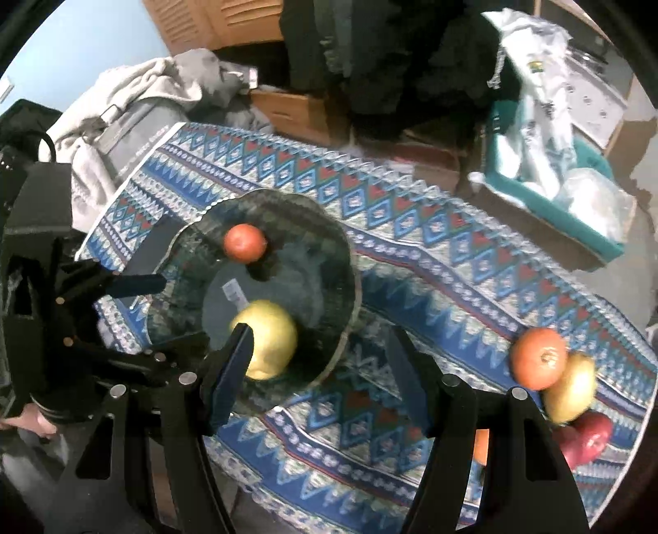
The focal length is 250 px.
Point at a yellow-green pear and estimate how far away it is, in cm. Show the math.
Pixel: (271, 333)
Opposite edges: (254, 300), (279, 376)
Size in pixels = √((279 - 254)² + (376 - 300)²) = 80 px
Physical size ≈ 7.1 cm
Depth = focal length · physical size / size in pixels = 250 · 7.1 / 80 = 22.2 cm
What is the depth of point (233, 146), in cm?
37.2
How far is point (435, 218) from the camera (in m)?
0.25
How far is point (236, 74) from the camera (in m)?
0.62
